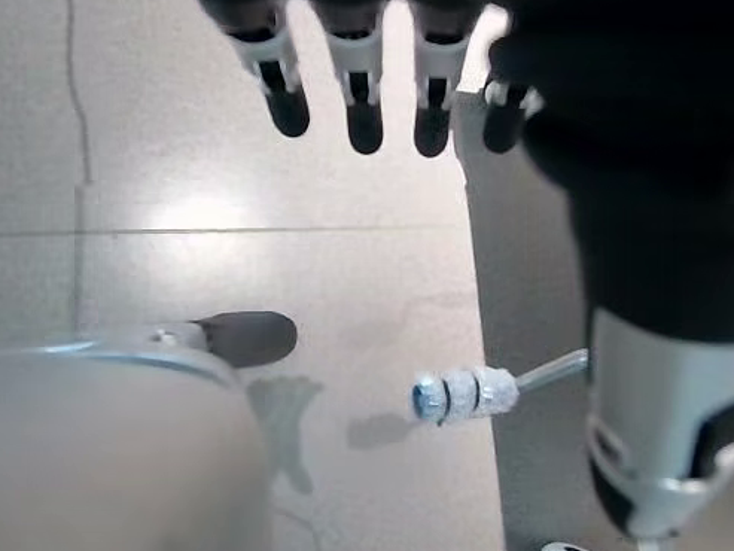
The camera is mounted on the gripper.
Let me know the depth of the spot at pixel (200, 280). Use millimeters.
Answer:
610 millimeters
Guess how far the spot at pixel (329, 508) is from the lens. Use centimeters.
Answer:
59.5 centimeters
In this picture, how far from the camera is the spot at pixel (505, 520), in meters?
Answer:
0.665 meters
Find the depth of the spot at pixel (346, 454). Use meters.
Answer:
0.614 meters
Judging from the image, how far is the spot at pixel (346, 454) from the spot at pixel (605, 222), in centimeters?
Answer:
59.7 centimeters
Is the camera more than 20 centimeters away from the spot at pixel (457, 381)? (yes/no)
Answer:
yes
